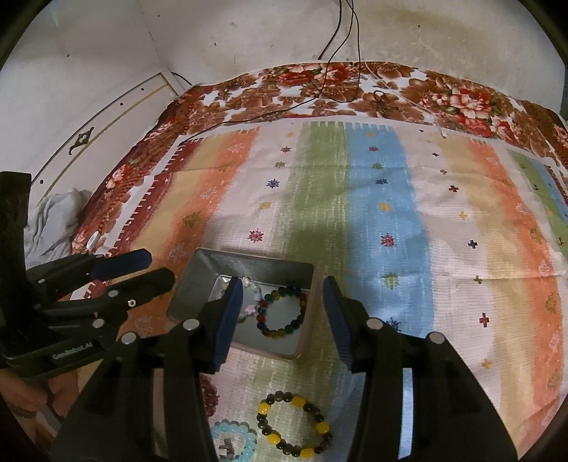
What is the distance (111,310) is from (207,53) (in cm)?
113.4

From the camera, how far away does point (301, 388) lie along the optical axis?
0.607ft

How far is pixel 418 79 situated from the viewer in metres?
0.515

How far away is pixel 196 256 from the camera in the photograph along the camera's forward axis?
9.38 inches

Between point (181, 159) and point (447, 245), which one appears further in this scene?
point (181, 159)

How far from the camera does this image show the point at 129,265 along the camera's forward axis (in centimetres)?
14.7

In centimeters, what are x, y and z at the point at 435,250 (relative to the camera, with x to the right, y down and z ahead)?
(20.3, 2.8, 24.2)

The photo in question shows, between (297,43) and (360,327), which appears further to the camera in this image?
(297,43)

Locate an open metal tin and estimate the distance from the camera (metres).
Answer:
[248,258], 0.228 metres

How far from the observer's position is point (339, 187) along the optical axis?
1.152 feet

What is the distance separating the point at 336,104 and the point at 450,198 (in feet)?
1.424

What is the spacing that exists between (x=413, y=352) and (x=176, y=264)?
1.101ft

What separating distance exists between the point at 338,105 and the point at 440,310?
0.577 meters

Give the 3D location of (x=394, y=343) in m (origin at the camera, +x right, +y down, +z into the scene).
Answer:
(0.041, 0.042, 0.065)

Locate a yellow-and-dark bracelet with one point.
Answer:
(295, 422)

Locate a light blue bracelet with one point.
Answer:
(233,440)

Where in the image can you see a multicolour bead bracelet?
(284, 312)

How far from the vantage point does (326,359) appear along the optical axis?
7.89 inches

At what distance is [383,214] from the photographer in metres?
0.297

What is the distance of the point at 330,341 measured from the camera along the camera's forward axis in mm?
212
